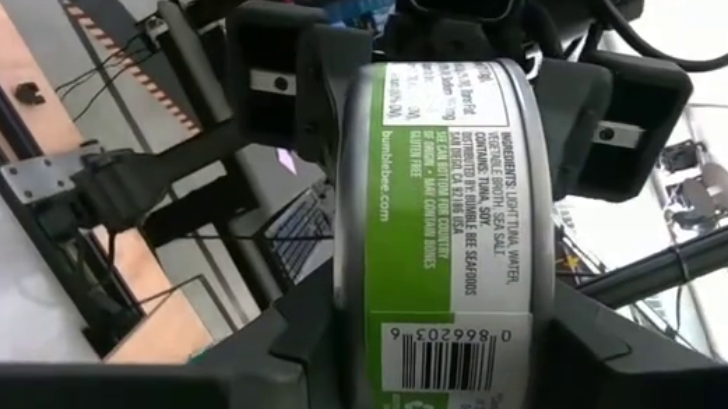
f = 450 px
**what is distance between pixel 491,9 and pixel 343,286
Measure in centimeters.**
Approximately 16 cm

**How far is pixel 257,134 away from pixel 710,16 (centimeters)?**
Approximately 330 cm

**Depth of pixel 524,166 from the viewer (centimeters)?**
Approximately 7 cm

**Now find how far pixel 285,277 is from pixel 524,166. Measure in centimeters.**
Approximately 93 cm

